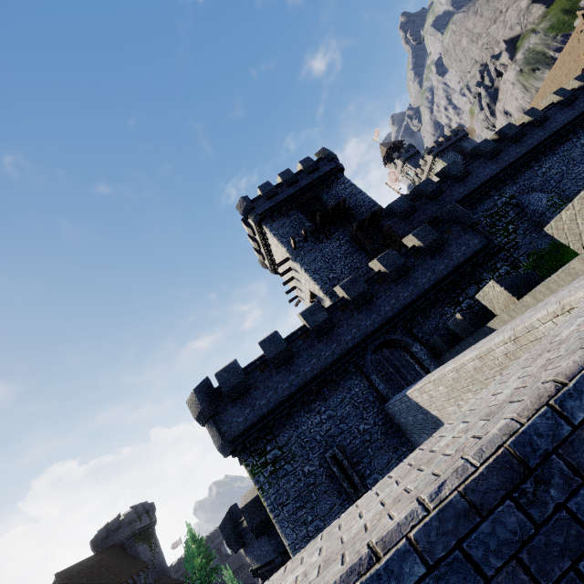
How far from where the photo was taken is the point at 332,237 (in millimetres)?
26391

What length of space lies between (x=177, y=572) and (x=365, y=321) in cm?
8702

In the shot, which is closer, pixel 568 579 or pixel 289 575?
pixel 568 579

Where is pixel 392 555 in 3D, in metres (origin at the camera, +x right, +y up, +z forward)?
(0.39, -1.03, 1.14)

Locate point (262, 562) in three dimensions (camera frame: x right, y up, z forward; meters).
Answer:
(-1.76, -16.07, 17.34)

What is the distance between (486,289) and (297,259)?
17163 millimetres

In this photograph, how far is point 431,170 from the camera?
6875 cm

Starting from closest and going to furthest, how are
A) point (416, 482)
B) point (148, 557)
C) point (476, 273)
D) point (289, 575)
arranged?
1. point (416, 482)
2. point (289, 575)
3. point (476, 273)
4. point (148, 557)

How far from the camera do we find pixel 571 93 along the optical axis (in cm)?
2670

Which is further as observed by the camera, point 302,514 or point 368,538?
point 302,514

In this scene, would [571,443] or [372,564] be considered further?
[571,443]

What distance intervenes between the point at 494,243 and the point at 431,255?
3.96 metres

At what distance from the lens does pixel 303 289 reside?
29.8 m

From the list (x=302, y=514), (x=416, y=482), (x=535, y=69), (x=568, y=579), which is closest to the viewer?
(x=568, y=579)

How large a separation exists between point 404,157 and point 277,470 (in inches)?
3270

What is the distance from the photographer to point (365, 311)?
1761cm

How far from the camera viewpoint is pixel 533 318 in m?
3.82

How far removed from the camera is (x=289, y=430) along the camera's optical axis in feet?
51.5

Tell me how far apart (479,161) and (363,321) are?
19.3 m

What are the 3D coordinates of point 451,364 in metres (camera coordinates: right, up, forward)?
(3.64, -1.66, 6.68)

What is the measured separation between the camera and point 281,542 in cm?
1669

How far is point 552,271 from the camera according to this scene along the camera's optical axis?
15.6 metres

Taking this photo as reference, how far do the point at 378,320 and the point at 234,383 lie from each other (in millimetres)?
8989
